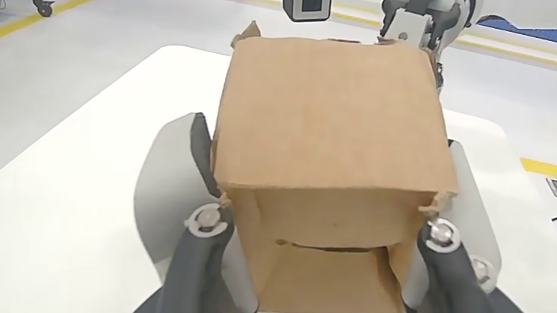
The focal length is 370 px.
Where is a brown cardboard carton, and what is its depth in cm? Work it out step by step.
Location: (332, 161)
Endpoints: (213, 168), (456, 187)
Span in pixels = sqrt((456 - 213)^2 + (187 - 168)^2) = 244 px
Physical span ≈ 6.4 cm
Depth = focal length * physical span / span in pixels = 370 * 6.4 / 244 = 9.7 cm
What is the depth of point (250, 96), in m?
0.11
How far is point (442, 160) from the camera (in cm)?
10.0
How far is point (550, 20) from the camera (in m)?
0.33
